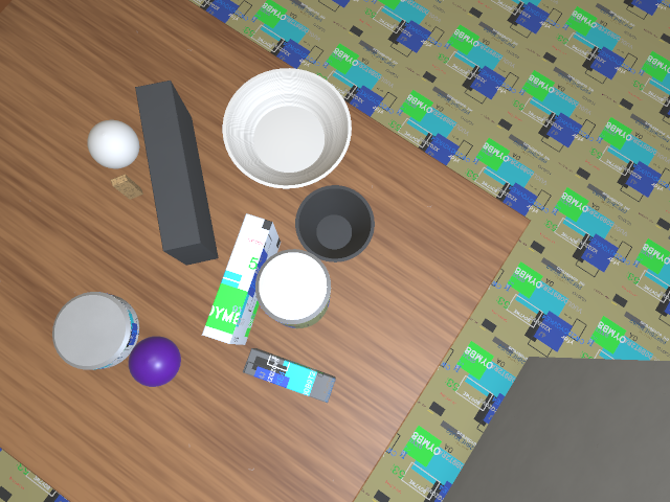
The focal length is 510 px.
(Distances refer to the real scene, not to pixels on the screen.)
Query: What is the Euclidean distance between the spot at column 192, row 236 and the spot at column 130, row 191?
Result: 136 mm
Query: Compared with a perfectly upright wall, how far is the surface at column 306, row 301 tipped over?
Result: 90 degrees
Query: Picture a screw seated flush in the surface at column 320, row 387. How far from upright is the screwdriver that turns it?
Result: 0 degrees
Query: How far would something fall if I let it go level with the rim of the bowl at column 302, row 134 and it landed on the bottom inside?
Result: 34 mm
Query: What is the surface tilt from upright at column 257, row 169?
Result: 39 degrees
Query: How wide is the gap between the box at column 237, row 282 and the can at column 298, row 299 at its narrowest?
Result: 4 mm
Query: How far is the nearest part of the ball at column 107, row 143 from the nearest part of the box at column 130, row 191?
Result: 23 mm
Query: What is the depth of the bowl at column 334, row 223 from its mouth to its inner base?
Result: 44 mm
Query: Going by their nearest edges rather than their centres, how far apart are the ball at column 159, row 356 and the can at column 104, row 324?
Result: 8 mm
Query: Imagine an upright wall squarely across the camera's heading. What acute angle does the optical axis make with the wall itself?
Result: 11 degrees
